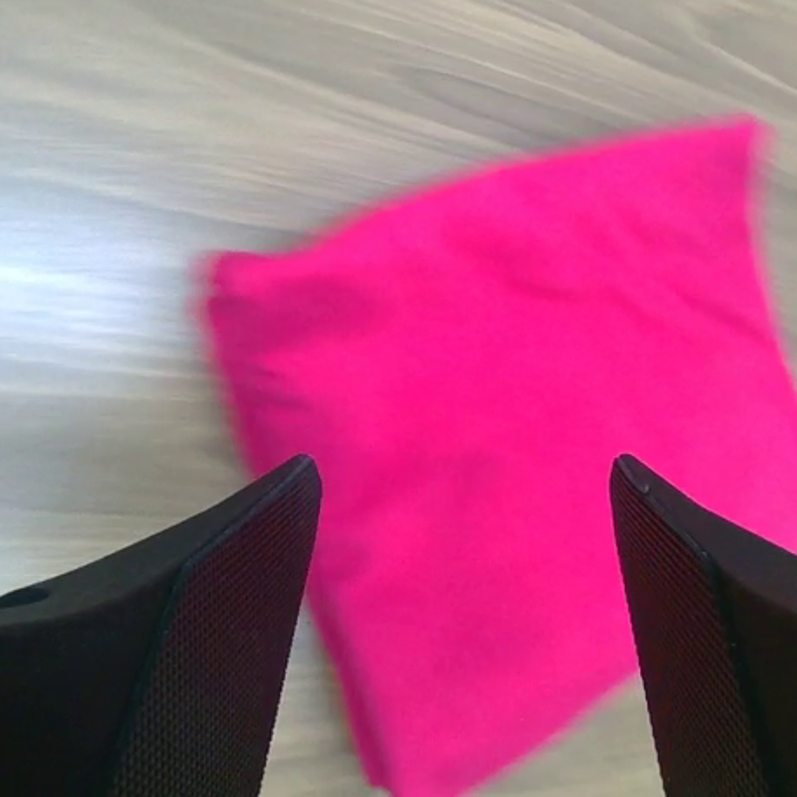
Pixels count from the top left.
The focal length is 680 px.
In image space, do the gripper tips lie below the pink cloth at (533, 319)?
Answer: yes
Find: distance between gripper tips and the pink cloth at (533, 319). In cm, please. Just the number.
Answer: 13.7
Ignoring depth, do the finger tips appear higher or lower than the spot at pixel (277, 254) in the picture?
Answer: lower
